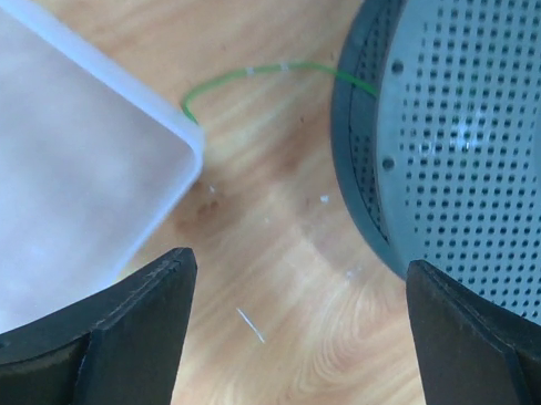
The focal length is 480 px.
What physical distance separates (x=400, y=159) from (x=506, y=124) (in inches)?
1.53

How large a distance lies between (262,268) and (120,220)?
6.7cm

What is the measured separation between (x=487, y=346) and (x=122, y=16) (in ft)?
0.59

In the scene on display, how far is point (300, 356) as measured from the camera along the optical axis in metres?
0.24

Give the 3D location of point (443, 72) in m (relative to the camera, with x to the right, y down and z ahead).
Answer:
(0.054, -0.041, 0.147)

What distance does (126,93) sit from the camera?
20.2 cm

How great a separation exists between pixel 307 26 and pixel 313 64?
1.6 centimetres

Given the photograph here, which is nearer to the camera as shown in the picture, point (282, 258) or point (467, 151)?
point (467, 151)

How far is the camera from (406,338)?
0.799ft

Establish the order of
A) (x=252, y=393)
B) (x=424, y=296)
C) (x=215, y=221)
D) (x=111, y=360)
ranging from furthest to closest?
(x=252, y=393) > (x=215, y=221) > (x=424, y=296) > (x=111, y=360)

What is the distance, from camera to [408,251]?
0.16 meters

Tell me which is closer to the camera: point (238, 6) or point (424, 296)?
point (424, 296)

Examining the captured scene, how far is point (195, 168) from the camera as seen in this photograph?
0.21 metres

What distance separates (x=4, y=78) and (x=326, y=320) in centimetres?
17.6

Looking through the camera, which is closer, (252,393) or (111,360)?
(111,360)

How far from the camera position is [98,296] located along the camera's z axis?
106mm

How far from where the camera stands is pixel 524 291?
0.550ft

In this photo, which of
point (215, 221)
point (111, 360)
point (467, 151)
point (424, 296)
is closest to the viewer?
point (111, 360)

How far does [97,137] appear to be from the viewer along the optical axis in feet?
0.67

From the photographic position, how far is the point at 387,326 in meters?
0.24

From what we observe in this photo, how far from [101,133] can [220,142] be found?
4.9cm

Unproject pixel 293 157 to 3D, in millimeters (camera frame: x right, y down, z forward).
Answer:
(11, -20, 216)

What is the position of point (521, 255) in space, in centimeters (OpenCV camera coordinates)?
(9.1, 1.9, 16.6)
